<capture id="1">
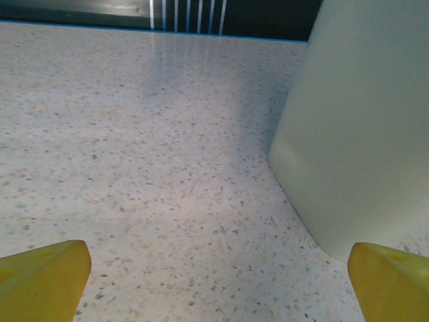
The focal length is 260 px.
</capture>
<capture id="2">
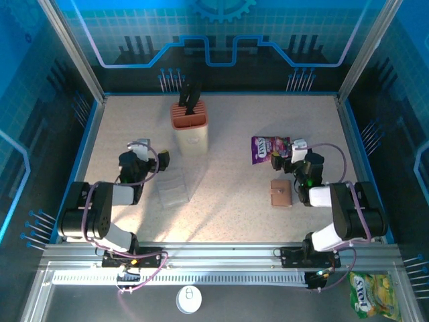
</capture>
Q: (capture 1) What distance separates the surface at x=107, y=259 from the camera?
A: Around 16.4 cm.
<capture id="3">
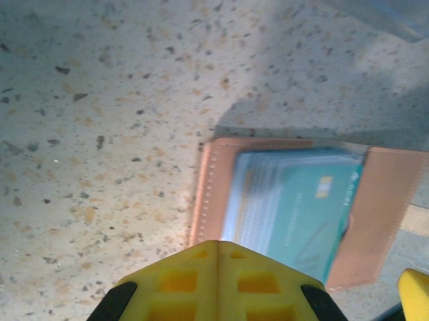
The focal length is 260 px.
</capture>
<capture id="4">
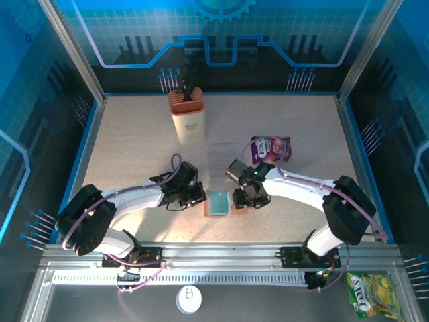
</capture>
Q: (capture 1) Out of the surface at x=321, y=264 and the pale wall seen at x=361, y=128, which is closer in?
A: That would be the pale wall seen at x=361, y=128.
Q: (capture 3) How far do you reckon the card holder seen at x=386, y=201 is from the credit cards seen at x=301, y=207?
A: roughly 8.2 cm
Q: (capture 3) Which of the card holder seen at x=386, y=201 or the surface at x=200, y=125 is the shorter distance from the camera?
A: The surface at x=200, y=125, by the look of it.
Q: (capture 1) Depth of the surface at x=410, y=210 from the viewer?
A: Somewhere near 13.1 cm.
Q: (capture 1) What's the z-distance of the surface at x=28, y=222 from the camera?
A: Around 17.3 cm.
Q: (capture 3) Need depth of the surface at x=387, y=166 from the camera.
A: About 15.1 cm.
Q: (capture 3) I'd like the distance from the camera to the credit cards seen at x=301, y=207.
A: The camera is 11.6 cm from the credit cards seen at x=301, y=207.
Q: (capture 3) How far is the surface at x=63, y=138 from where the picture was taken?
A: 7.3 cm or so.
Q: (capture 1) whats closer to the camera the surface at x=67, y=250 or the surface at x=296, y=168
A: The surface at x=67, y=250, it seems.
